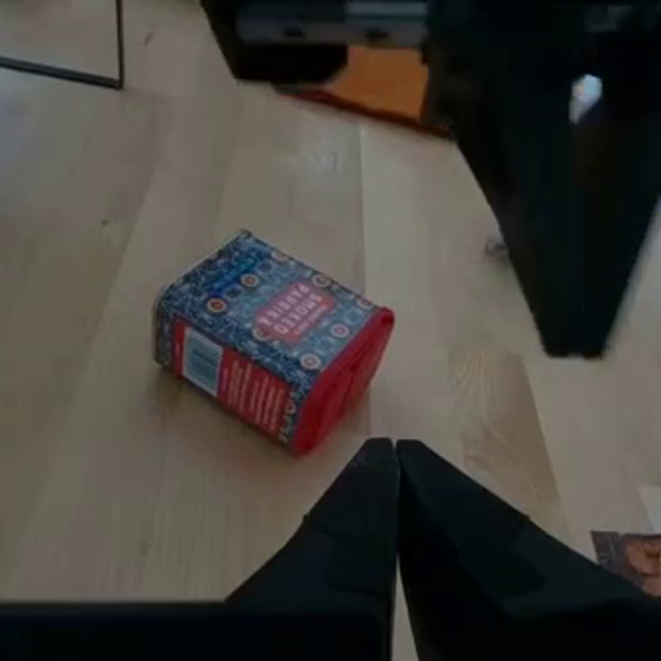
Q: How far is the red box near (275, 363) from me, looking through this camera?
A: The camera is 24.0 cm from the red box near (275, 363).
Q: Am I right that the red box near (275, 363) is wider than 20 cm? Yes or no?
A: No.
